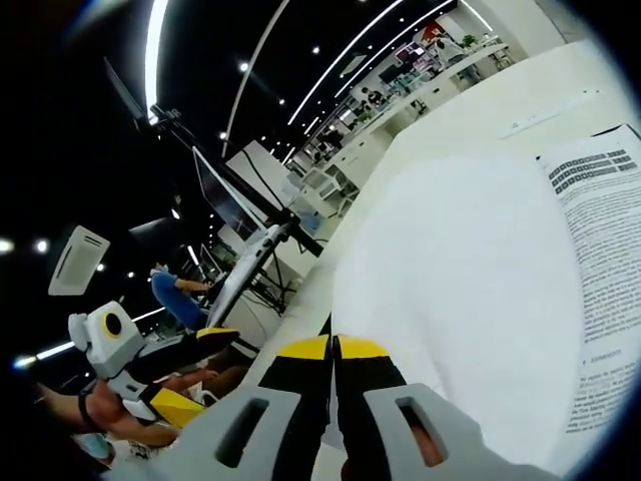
Of the sheet at [461, 281] and the point at [469, 215], the one sitting further away is the point at [469, 215].
The photo places the point at [347, 254] at a depth of 15.6 inches.
In this image, the depth of the point at [386, 291] is roughly 9.3 inches.
A straight line from the sheet at [461, 281] to the point at [347, 254] would be 10.0 inches long.
Going straight from the point at [283, 326] to the point at [290, 228] covers 10.4 inches.
From where the picture was taken, the point at [290, 228] is about 22.0 inches away.
The vector from the point at [386, 291] to the point at [312, 159] has a length of 213.1 inches.
From the look of it, the point at [283, 326] is 15.5 inches from the camera.
